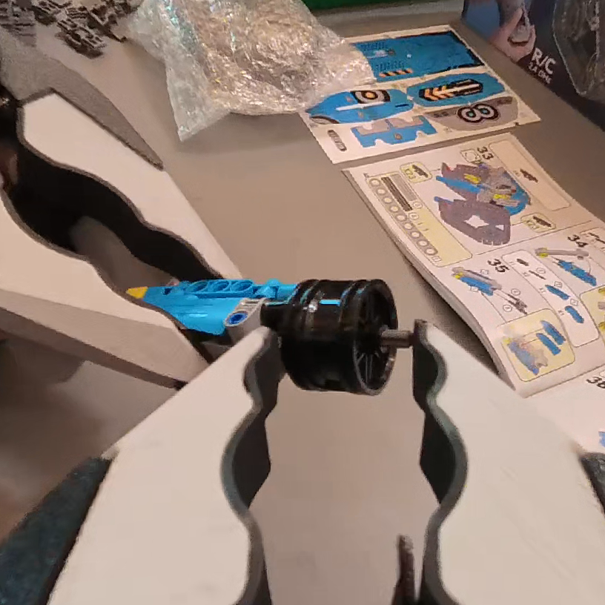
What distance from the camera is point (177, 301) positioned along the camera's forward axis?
18.1 cm

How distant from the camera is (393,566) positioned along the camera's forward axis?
0.228 m

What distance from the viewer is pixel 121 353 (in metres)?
0.165

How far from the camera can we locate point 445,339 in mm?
123

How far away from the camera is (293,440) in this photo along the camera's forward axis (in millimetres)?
264

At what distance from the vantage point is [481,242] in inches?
13.69

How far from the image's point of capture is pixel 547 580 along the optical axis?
0.066 metres
